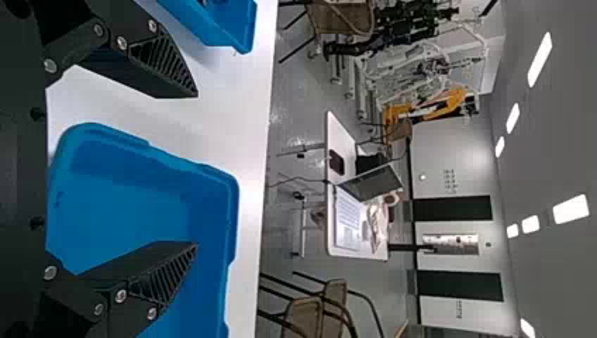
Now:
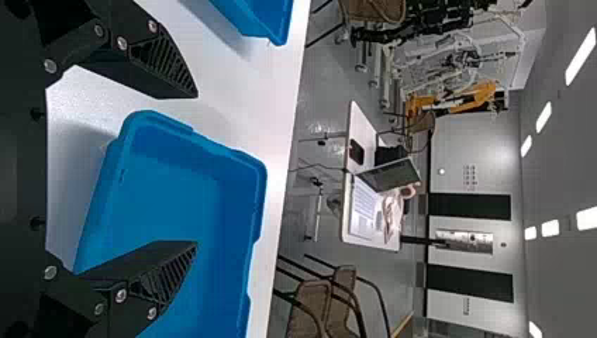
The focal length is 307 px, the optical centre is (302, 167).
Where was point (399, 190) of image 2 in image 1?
[382, 198]
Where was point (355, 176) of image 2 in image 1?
[337, 187]
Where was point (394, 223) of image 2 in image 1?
[381, 231]
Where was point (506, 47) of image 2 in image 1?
[471, 53]
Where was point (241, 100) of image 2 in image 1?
[208, 113]
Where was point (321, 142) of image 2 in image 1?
[300, 155]
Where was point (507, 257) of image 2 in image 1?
[493, 256]
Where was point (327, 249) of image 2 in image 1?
[315, 265]
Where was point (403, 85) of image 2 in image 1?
[378, 95]
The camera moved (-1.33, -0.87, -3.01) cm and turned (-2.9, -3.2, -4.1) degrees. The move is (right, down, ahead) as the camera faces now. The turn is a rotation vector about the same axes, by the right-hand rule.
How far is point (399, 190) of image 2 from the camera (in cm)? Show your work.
Same point in image 1: (382, 198)
Lens distortion: small
With the camera's turn undone = (382, 198) rotated by (2.9, 3.2, 4.1) degrees = (398, 189)
Disparity in x = 398 − 399 = -1 px, too small to triangulate
Depth ≈ 206.2 cm
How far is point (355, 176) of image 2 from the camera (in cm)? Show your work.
Same point in image 1: (337, 187)
Lens distortion: small
With the camera's turn undone = (337, 187) rotated by (2.9, 3.2, 4.1) degrees = (353, 175)
Disparity in x = 353 − 355 = -2 px, too small to triangulate
Depth ≈ 127.5 cm
